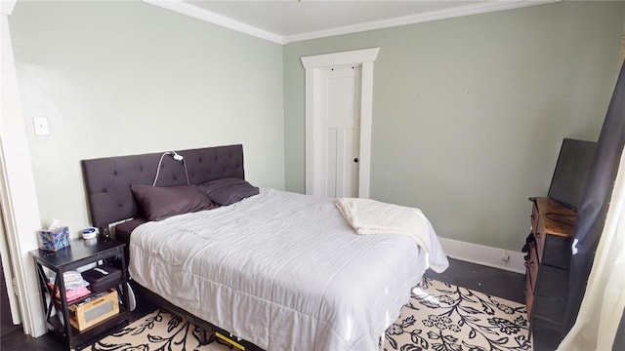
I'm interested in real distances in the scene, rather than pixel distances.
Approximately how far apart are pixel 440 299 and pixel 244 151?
255cm

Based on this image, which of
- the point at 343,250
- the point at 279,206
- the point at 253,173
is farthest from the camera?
the point at 253,173

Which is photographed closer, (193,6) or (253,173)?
(193,6)

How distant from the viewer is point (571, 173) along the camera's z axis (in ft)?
7.66

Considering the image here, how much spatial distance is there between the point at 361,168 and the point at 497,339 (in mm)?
2139

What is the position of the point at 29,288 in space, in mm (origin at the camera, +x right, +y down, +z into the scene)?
(-1866, 744, 2100)

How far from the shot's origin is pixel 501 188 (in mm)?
3045

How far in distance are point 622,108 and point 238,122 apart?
3178mm

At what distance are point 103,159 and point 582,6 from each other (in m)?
3.97

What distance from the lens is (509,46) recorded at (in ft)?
9.36

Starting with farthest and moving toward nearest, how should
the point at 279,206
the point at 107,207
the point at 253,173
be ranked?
the point at 253,173 > the point at 279,206 > the point at 107,207

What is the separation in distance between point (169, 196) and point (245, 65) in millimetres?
1807

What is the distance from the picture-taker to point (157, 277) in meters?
2.14

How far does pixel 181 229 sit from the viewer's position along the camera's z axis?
2.26m

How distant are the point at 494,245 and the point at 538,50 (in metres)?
1.82

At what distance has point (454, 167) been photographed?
3.25 meters

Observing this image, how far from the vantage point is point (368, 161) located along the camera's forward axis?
3713 mm

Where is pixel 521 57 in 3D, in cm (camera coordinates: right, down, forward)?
(185, -105, 281)

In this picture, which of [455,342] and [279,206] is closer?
[455,342]

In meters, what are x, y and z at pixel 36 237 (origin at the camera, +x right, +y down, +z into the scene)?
(-1.82, 0.41, 2.10)

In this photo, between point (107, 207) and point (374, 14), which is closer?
point (107, 207)

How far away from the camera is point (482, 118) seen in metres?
3.05

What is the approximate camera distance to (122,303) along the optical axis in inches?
90.4
